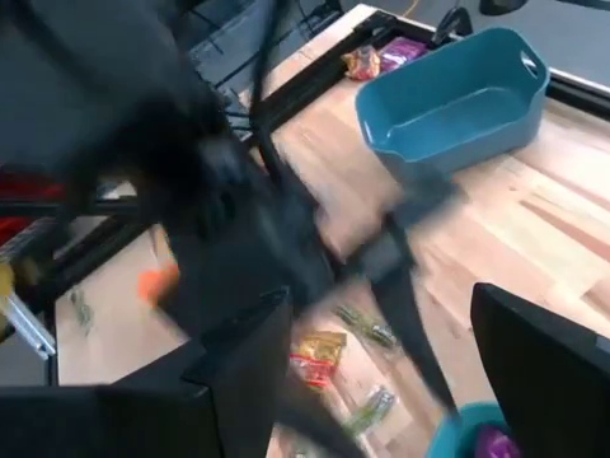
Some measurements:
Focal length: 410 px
shallower of the spot at pixel <439, 239> and the blue bin at <455, 103> - The spot at pixel <439, 239>.
sensor-to-spot at pixel <206, 391> distance - 6 cm.
the spot at pixel <427, 118> minus the spot at pixel <360, 335> depth - 13 cm.
distance from camera to the spot at pixel <135, 120> - 13 cm.
depth at the spot at pixel <469, 239> - 42 cm.
camera range to the spot at pixel <603, 56> - 153 cm.
Distance (the spot at pixel <135, 120>, the blue bin at <455, 103>) - 50 cm.
